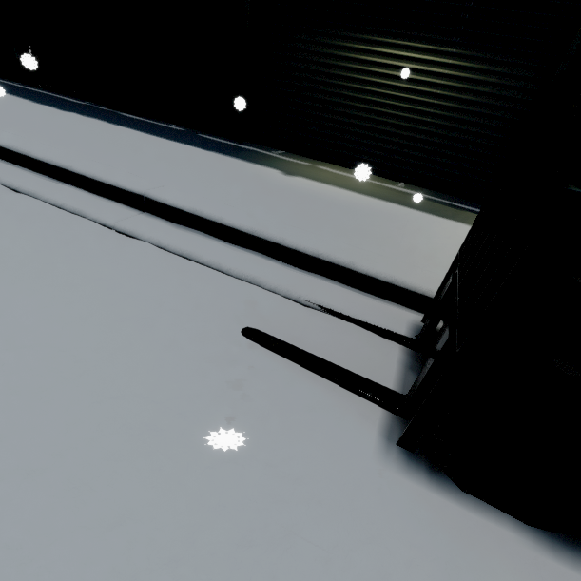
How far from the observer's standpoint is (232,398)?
1593 mm

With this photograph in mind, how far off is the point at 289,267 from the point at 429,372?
156 cm

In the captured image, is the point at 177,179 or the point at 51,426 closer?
the point at 51,426

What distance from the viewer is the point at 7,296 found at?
1.93m

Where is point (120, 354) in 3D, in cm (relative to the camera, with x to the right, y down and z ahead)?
(-96, 36, 171)

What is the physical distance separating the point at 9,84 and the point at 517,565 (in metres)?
12.1

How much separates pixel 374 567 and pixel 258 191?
3.60m

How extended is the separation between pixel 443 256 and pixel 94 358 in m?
3.08

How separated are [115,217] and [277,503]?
286cm

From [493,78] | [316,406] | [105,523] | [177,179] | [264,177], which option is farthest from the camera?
[493,78]

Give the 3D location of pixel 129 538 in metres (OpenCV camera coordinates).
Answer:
(-0.56, 0.87, 1.06)

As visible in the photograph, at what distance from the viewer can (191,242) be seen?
9.13 ft

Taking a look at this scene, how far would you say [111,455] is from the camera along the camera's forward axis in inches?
50.3

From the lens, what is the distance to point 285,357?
6.07 ft

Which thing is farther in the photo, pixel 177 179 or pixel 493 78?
pixel 493 78

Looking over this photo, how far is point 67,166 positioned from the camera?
332 cm

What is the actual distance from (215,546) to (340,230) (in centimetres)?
274

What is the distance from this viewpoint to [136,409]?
145 cm

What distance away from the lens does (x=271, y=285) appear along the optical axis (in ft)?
8.02

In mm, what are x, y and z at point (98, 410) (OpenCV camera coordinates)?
(-901, 563, 1423)

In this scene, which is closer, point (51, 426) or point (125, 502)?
point (125, 502)

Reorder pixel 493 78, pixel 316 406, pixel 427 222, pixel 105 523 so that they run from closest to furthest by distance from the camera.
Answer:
pixel 105 523 → pixel 316 406 → pixel 427 222 → pixel 493 78

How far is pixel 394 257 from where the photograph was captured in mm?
2850
